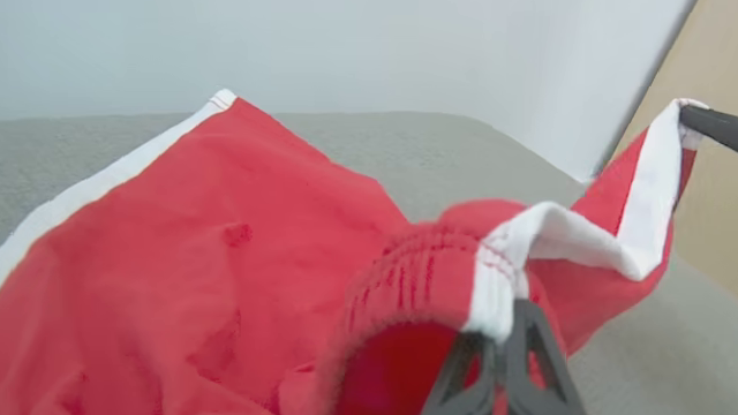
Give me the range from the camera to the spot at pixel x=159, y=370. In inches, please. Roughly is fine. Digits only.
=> 9
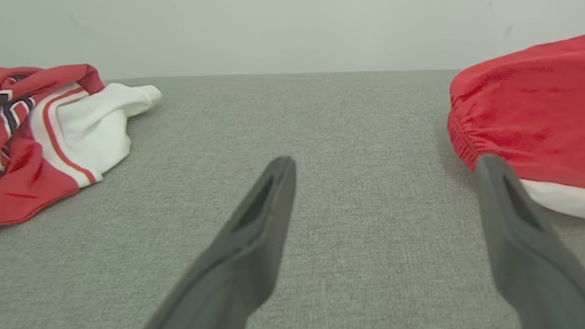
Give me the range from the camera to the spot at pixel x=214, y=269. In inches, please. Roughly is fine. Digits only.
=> 3
